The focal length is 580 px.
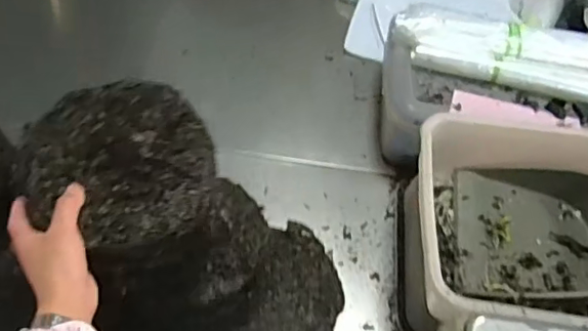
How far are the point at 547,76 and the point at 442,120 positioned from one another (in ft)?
0.862

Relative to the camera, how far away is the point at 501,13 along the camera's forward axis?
53.88 inches

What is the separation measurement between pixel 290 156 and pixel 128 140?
1.664ft

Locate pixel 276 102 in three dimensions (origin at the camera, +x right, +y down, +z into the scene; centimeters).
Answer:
(-3.7, -12.8, 116.4)

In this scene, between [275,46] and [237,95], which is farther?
[275,46]

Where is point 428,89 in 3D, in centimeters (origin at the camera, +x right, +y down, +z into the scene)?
(23.2, -13.3, 100.2)

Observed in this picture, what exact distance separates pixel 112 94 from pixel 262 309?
1.215 feet

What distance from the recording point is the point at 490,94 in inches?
39.43

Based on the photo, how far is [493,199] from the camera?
907 millimetres

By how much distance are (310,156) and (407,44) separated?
0.882ft

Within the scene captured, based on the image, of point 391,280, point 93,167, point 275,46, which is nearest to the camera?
point 93,167

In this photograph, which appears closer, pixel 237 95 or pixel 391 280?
pixel 391 280

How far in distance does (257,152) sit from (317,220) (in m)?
0.172

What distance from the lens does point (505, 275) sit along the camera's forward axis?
83.9cm

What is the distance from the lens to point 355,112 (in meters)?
1.167

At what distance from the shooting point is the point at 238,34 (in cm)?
129.0

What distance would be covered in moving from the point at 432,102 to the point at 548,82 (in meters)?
0.205

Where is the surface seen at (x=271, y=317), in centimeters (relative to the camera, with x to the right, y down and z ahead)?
(-3.2, 21.1, 81.9)

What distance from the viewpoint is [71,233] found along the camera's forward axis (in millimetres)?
547

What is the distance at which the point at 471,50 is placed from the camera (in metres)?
1.012

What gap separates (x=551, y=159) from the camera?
0.905m

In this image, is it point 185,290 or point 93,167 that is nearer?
point 93,167

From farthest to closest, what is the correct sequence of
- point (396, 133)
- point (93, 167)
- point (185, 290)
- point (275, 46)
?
1. point (275, 46)
2. point (396, 133)
3. point (185, 290)
4. point (93, 167)
